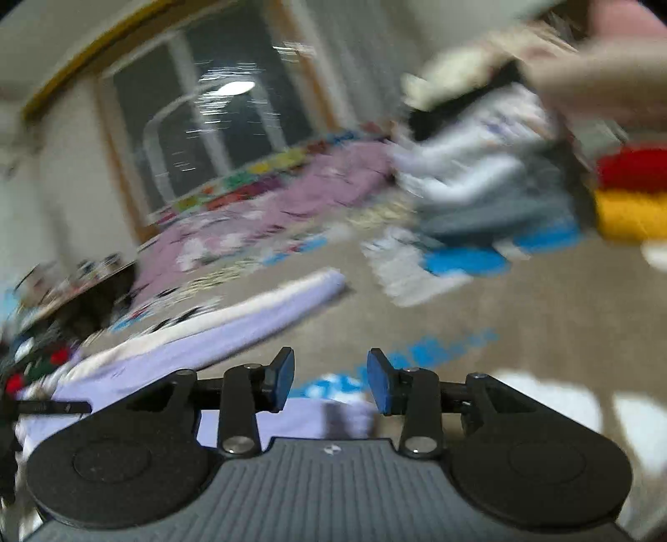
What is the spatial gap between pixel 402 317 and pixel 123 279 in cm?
219.5

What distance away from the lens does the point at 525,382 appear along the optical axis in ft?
0.447

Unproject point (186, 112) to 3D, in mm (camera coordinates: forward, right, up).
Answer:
(1615, -907, 1076)

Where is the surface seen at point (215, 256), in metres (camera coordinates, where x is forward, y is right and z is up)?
(1.418, -0.545, 0.122)

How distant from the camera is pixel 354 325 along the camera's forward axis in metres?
0.282

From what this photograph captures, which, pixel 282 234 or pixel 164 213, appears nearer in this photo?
pixel 282 234

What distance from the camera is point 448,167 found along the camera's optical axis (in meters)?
0.367

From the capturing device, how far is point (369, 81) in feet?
5.111

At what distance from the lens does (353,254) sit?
1.696 feet

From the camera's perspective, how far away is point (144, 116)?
159.8cm

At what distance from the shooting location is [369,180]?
1.350 metres

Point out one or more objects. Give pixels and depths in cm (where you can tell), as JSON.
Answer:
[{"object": "lilac garment", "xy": [234, 334], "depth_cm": 36.4}, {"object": "window", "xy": [217, 117]}]

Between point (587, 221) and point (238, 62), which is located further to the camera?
point (238, 62)

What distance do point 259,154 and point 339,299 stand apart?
1636 millimetres

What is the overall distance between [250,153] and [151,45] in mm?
1246

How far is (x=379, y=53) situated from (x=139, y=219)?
187.3 centimetres

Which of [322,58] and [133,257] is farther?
[133,257]

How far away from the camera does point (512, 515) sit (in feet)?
0.107
